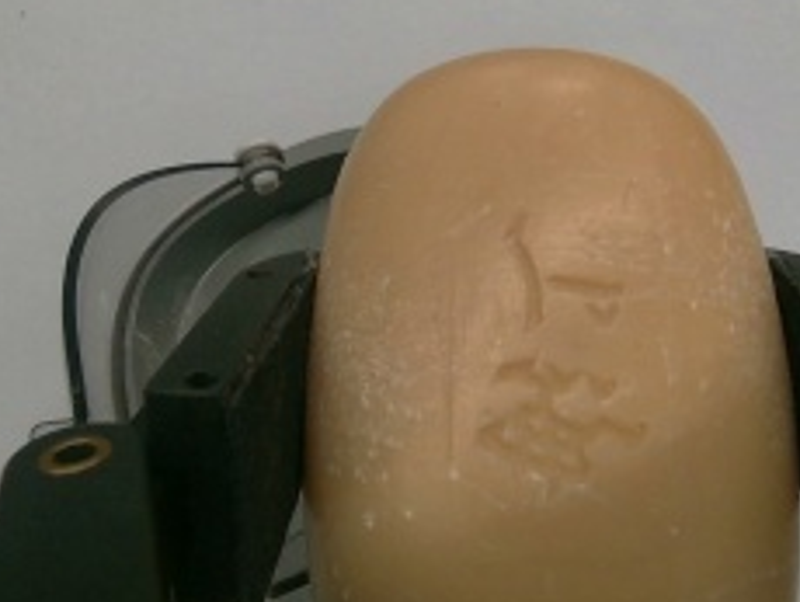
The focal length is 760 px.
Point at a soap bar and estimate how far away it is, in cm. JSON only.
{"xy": [554, 447], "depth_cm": 7.0}
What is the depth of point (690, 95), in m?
0.23
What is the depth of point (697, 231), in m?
0.08
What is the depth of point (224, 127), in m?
0.22
